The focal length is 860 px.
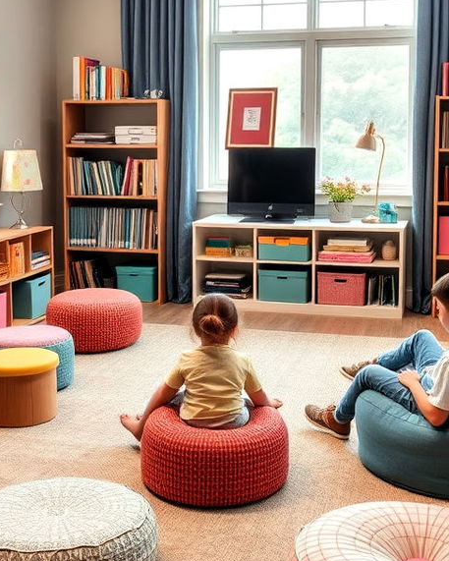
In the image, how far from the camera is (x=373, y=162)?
6298 mm

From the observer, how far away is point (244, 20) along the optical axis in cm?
642

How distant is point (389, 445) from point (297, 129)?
3770 millimetres

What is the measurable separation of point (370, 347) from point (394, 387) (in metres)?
2.00

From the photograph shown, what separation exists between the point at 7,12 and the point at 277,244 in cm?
248

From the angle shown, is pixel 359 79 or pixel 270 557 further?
pixel 359 79

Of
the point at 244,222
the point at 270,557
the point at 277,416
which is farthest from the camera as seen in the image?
the point at 244,222

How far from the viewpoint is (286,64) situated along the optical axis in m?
6.37

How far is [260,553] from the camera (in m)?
2.57

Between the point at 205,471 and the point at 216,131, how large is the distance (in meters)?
4.18

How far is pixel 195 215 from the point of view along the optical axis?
21.7 ft

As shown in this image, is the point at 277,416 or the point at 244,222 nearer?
the point at 277,416

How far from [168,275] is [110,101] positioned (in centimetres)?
137

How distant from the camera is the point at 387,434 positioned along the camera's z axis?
302 centimetres

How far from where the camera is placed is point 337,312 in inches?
235

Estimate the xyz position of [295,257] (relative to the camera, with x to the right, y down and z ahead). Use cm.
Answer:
(49, -16, 598)

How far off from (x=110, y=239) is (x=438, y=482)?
4.03 meters

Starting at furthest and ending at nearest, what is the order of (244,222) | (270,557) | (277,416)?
(244,222) → (277,416) → (270,557)

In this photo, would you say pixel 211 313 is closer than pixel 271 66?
Yes

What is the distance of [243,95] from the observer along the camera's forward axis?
6331 millimetres

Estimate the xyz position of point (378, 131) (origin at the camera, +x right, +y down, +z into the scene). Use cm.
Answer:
(113, -110, 627)

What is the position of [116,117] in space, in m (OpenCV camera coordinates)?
(-0.85, -1.28, 6.68)

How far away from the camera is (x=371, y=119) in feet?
20.6
